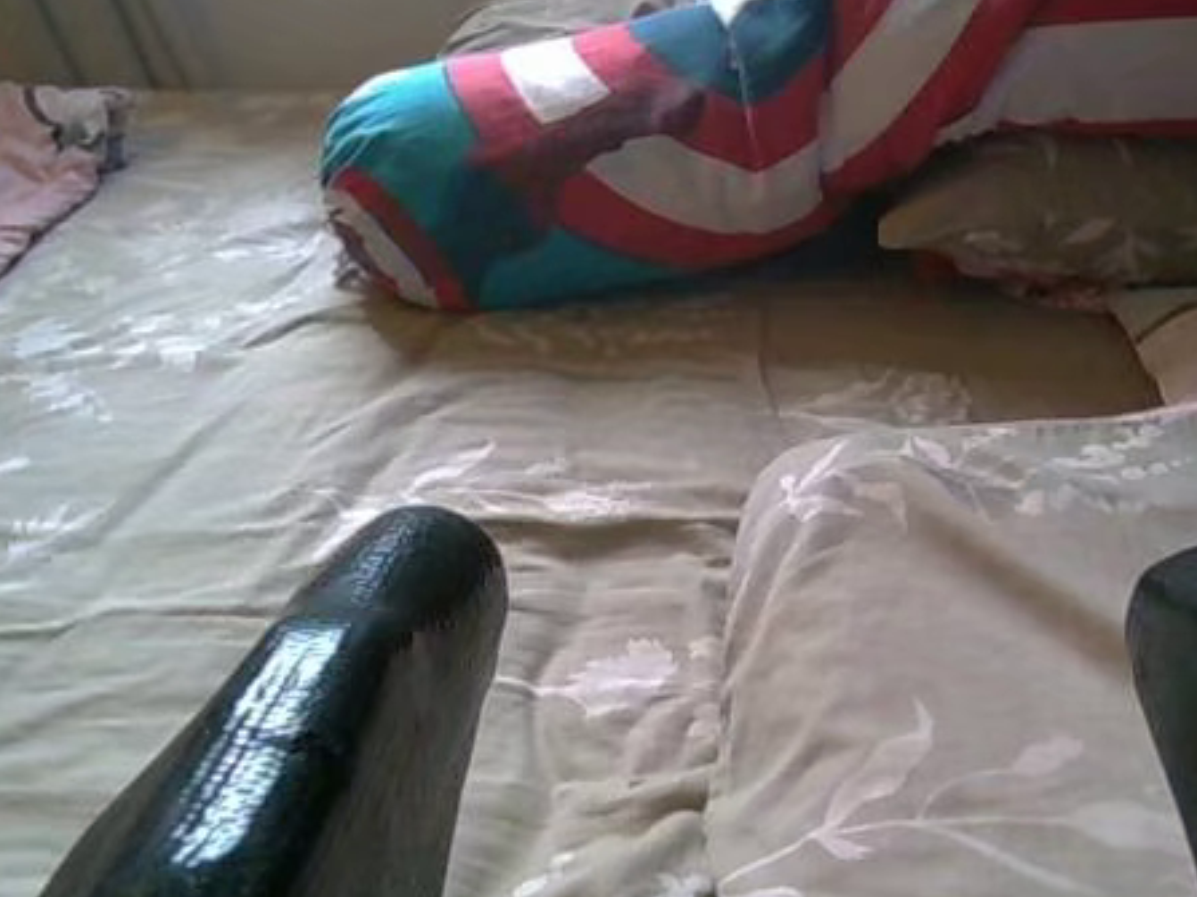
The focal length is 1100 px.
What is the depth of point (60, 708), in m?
0.568
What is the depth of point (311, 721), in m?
0.066
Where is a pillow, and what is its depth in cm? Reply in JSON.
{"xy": [1037, 210], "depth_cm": 80.9}
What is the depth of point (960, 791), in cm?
40.5
